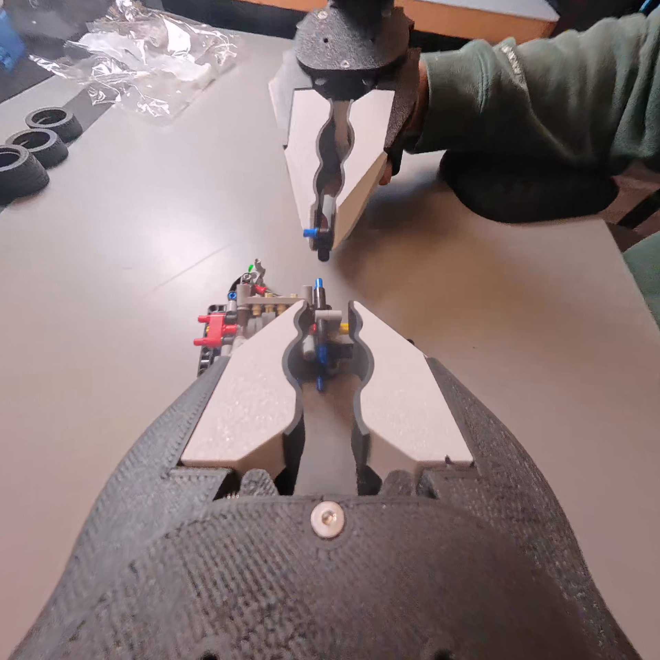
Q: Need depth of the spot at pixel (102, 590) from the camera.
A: 44 millimetres
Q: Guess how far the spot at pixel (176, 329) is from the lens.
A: 197 millimetres
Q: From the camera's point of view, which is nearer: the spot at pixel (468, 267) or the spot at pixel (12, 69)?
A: the spot at pixel (468, 267)
